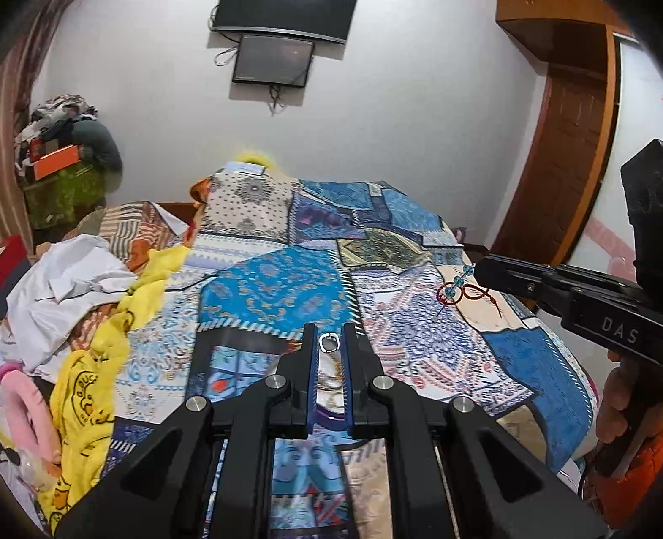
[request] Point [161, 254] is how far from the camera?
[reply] Roughly 51.4 cm.
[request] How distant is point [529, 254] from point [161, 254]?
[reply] Roughly 226.3 cm.
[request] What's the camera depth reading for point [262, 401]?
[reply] I'd say 7.0 cm.
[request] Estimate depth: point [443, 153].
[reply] 157.8 cm, roughly.
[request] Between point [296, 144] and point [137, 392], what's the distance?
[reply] Roughly 144.1 cm.
